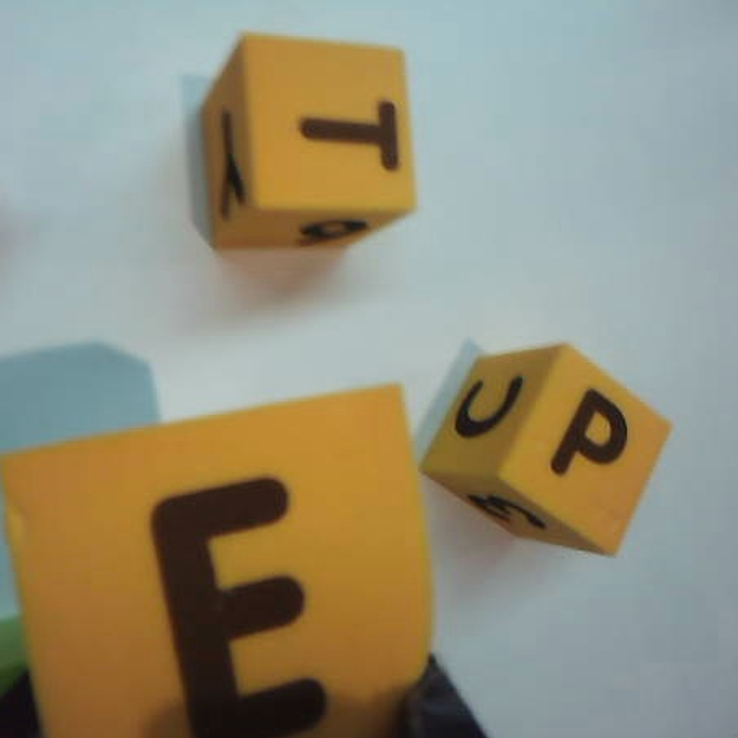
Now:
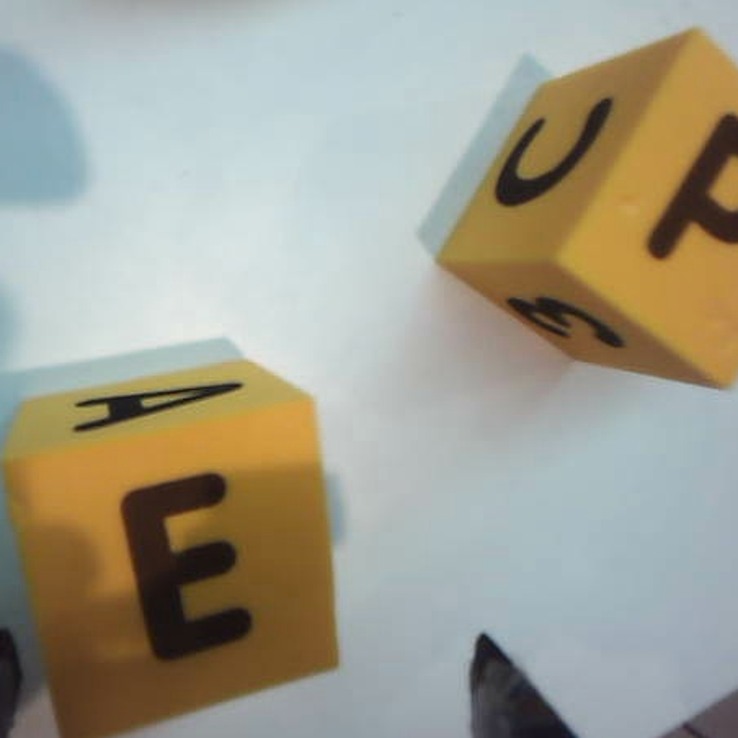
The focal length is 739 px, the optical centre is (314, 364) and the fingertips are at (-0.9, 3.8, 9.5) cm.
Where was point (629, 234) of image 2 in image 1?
[541, 459]
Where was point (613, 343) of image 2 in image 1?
[538, 525]
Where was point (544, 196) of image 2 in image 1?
[487, 434]
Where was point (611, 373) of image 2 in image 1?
[539, 545]
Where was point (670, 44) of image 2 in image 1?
[551, 351]
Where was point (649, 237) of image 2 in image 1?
[552, 461]
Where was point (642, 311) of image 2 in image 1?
[554, 506]
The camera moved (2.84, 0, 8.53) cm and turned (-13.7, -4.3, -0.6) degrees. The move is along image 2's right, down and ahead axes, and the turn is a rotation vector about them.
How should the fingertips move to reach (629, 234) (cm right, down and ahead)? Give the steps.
Same point in image 1: (541, 459)
Lens distortion: small
Corrected for the turn = (541, 459) rotated by (13.7, 4.3, 0.6) degrees = (603, 284)
Parallax in y = 284 - 234 = 50 px
Pixels from centre = 284 - 364 = -80 px
Depth = (focal length * move down - pixels from centre * move ahead) / parallax = (739 * 0 - (-80) * 8.53) / 50 = (0 - (-682.4)) / 50 = 682.4 / 50 = 13.6 cm
Right of the camera = (x - centre x) * depth / focal length = (629 - 314) * 13.6 / 739 = 5.8 cm
Down from the camera = (y - centre y) * depth / focal length = (234 - 364) * 13.6 / 739 = -2.4 cm
From the fingertips = (right, down, depth) - fingertips = (5.8, -2.4, 13.6) - (-0.9, 3.8, 9.5) = (6.7, -6.2, 4.1) cm
Between the fingers? no
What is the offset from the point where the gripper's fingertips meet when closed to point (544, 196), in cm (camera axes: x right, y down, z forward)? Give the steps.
Same point in image 1: (487, 434)
Lens distortion: small
Corrected for the turn = (487, 434) rotated by (13.7, 4.3, 0.6) degrees = (548, 258)
Parallax in y = 258 - 196 = 62 px
Pixels from centre = 258 - 364 = -106 px
Depth = (focal length * move down - pixels from centre * move ahead) / parallax = (739 * 0 - (-106) * 8.53) / 62 = (0 - (-904.18)) / 62 = 904.18 / 62 = 14.6 cm
Right of the camera = (x - centre x) * depth / focal length = (544 - 314) * 14.6 / 739 = 4.5 cm
Down from the camera = (y - centre y) * depth / focal length = (196 - 364) * 14.6 / 739 = -3.3 cm
From the fingertips = (right, down, depth) - fingertips = (4.5, -3.3, 14.6) - (-0.9, 3.8, 9.5) = (5.4, -7.1, 5.1) cm
Between the fingers? no
